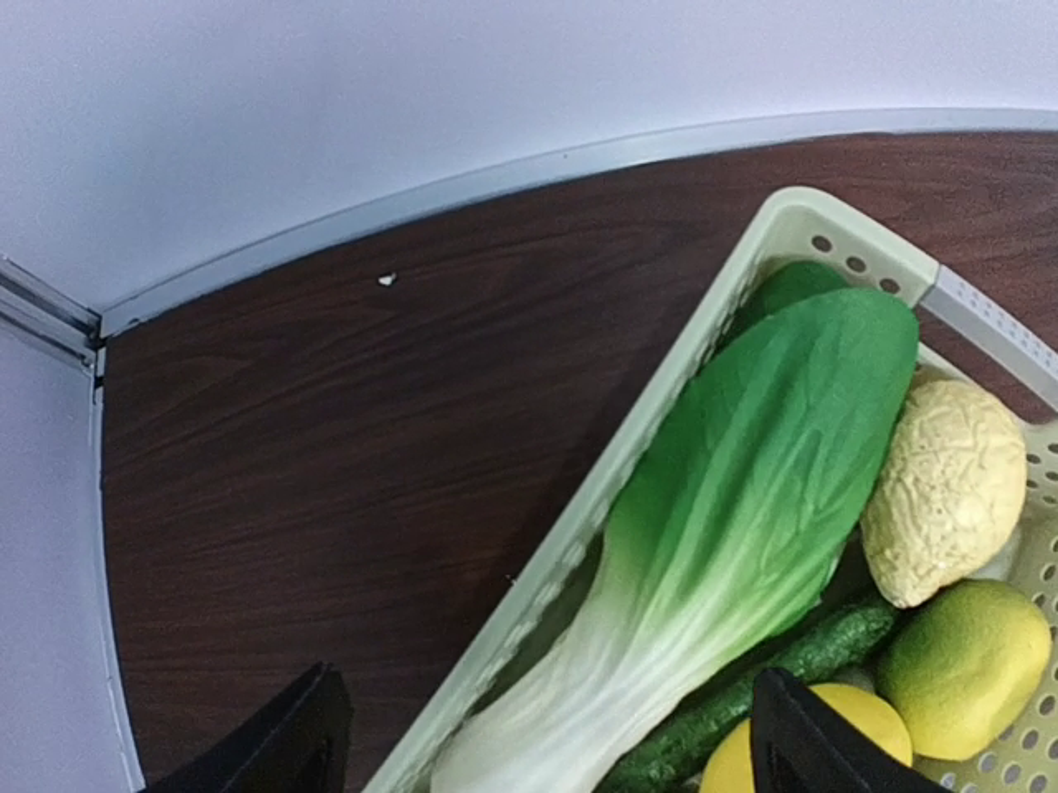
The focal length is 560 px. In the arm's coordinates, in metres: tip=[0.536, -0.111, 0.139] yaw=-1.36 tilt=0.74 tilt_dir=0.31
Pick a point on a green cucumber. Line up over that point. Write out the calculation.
Green cucumber: pixel (673, 752)
Where the gripper would land: (571, 655)
Offset right in the picture ≈ 0.034 m
Offset up in the picture ≈ -0.040 m
Picture right, in the arm's axes = (cos(yaw), sin(yaw)) = (cos(-1.36), sin(-1.36)) = (0.209, -0.978)
Picture up, in the arm's axes = (-sin(yaw), cos(yaw)) = (0.978, 0.209)
Move = offset right * picture right + offset up * picture up = 0.034 * (0.209, -0.978) + (-0.040) * (0.978, 0.209) = (-0.032, -0.042) m
Goal = tip + move = (0.536, -0.111) + (-0.032, -0.042) = (0.504, -0.153) m
Distance to move = sqrt((-0.032)^2 + (-0.042)^2) = 0.053 m
Lined up already (within 0.02 m)? 0.053 >= 0.02, so no
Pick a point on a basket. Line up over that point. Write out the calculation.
Basket: pixel (802, 223)
Where the gripper would land: (571, 655)
Offset right in the picture ≈ 0.084 m
Offset up in the picture ≈ 0.138 m
Picture right, in the arm's axes = (cos(yaw), sin(yaw)) = (cos(-1.36), sin(-1.36)) = (0.209, -0.978)
Picture up, in the arm's axes = (-sin(yaw), cos(yaw)) = (0.978, 0.209)
Move = offset right * picture right + offset up * picture up = 0.084 * (0.209, -0.978) + 0.138 * (0.978, 0.209) = (0.153, -0.053) m
Goal = tip + move = (0.536, -0.111) + (0.153, -0.053) = (0.689, -0.164) m
Distance to move = sqrt(0.153^2 + (-0.053)^2) = 0.162 m
Lined up already (within 0.02 m)? 0.162 >= 0.02, so no
